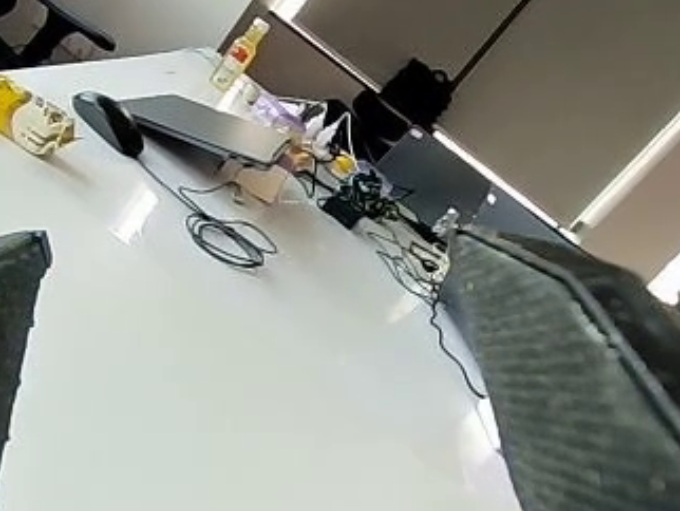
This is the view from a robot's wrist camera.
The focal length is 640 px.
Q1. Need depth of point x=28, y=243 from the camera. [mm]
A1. 88

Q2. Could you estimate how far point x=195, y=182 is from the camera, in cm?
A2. 81.9

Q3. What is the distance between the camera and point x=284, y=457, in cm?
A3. 46.3

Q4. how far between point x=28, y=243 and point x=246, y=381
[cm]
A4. 43.3

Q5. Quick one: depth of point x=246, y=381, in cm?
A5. 50.9

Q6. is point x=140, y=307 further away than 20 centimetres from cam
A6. yes

